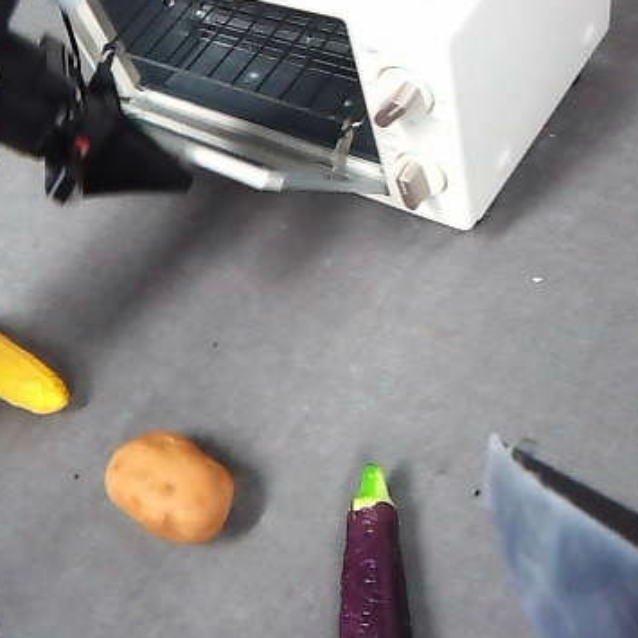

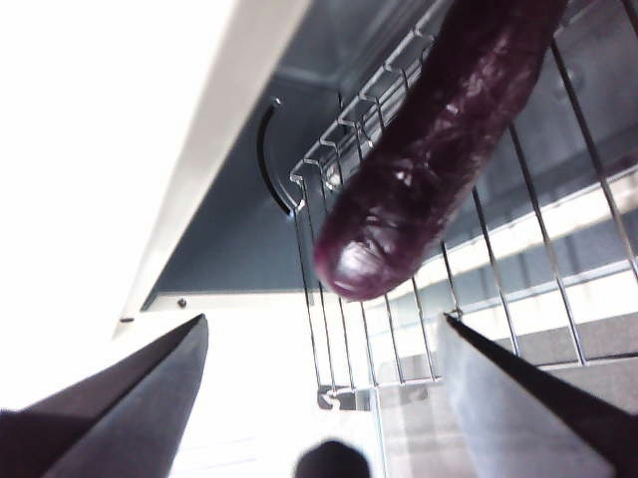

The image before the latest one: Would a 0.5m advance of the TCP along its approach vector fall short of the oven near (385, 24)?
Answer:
No
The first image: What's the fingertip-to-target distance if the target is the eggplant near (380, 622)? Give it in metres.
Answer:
0.356m
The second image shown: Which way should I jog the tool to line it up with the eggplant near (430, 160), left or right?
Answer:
Right
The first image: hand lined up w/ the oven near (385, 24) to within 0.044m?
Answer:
No
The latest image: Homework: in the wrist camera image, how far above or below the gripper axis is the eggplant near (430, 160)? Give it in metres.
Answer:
Up 0.044m
